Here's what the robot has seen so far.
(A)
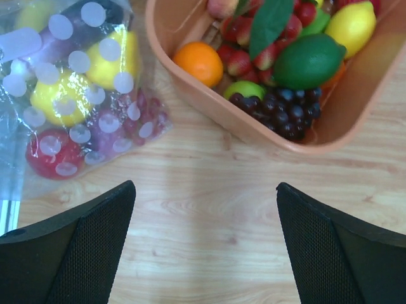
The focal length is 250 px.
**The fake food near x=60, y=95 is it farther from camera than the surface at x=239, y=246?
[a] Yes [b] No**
b

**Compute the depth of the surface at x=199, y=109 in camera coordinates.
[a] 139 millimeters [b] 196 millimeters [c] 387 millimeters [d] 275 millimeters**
c

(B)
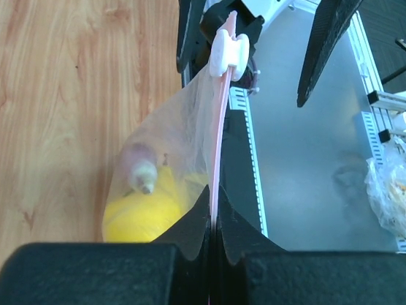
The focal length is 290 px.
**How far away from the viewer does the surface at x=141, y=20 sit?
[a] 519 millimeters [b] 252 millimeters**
a

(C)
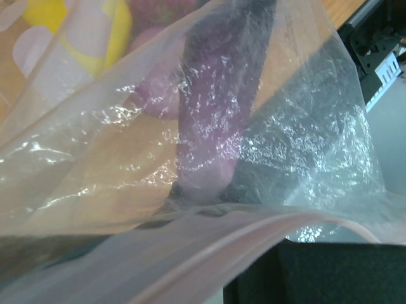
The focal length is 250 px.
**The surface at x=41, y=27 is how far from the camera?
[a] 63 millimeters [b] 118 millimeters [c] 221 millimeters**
c

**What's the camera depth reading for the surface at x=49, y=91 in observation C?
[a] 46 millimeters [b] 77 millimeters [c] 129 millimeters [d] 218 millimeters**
d

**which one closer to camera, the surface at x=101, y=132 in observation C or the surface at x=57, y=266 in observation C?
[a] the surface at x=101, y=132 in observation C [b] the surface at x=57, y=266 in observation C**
b

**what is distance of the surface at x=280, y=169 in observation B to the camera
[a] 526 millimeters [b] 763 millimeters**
a

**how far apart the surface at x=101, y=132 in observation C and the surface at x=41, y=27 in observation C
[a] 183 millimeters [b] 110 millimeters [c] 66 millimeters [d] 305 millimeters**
b

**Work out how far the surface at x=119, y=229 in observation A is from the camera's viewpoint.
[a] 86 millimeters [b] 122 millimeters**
b

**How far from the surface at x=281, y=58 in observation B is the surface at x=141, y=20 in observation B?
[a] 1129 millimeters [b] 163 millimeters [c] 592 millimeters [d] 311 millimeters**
d

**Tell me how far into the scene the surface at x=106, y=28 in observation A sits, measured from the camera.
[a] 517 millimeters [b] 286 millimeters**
b

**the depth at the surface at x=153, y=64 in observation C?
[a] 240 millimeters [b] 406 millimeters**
a

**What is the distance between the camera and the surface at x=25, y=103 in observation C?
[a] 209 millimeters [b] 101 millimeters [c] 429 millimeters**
a

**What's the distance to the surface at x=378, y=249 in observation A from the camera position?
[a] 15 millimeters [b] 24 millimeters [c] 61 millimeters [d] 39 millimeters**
c

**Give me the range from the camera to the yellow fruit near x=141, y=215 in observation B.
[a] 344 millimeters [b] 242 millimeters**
b

